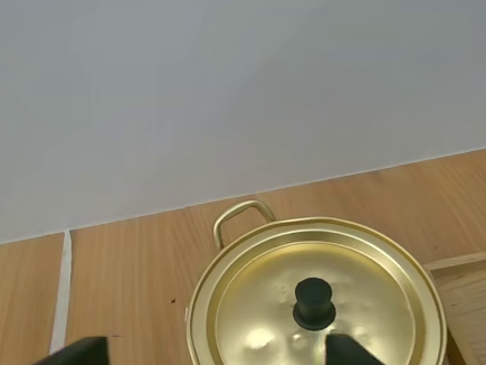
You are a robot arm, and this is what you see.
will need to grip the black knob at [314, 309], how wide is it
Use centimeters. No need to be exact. About 2 cm
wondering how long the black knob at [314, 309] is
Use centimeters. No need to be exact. About 3 cm
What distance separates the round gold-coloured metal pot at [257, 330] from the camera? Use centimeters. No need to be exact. About 29 cm
